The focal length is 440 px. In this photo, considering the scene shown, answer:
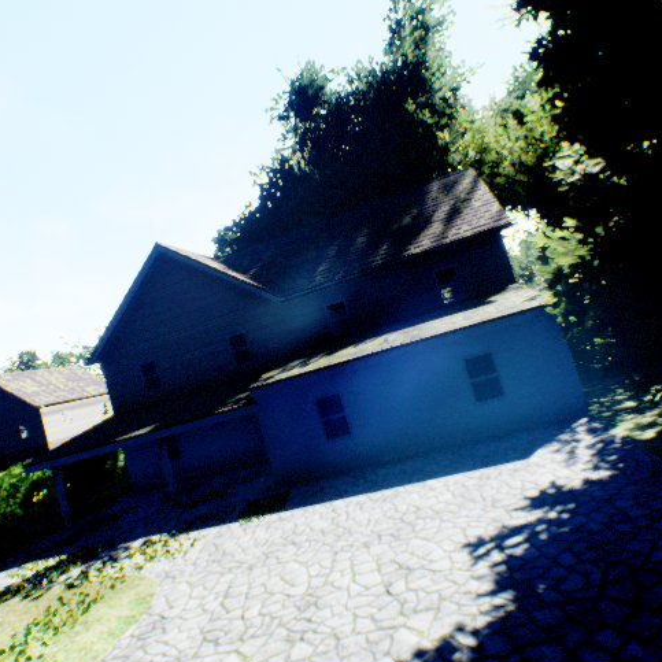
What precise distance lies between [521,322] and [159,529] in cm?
1293

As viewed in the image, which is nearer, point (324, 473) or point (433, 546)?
point (433, 546)

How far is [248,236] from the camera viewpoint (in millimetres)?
33724

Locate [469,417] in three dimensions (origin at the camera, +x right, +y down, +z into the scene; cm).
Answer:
(434, 268, 1355)

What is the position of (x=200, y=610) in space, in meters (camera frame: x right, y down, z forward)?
(-2.30, 4.96, 7.93)

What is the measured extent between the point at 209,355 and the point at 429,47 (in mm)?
25604

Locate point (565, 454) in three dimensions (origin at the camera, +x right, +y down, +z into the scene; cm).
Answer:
(546, 286, 1003)

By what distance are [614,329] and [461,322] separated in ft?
16.4

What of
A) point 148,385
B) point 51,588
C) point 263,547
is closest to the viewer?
point 263,547

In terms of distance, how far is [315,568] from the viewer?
8.20 metres

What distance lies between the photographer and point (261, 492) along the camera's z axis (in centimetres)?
1482

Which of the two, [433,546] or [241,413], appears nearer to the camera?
[433,546]

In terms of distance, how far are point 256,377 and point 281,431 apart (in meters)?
4.77

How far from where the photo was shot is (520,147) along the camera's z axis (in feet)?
80.8

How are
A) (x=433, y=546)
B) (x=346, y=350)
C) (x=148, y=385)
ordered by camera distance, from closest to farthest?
(x=433, y=546) < (x=346, y=350) < (x=148, y=385)

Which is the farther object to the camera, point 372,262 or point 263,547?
point 372,262

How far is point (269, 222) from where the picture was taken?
35.7m

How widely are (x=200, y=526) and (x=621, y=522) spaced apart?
10.8 metres

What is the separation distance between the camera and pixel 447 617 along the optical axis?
18.7 feet

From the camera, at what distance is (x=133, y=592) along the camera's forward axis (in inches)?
380

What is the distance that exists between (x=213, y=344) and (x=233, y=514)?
9.76m

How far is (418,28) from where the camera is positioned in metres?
29.8

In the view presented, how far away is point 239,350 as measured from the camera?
20982 mm
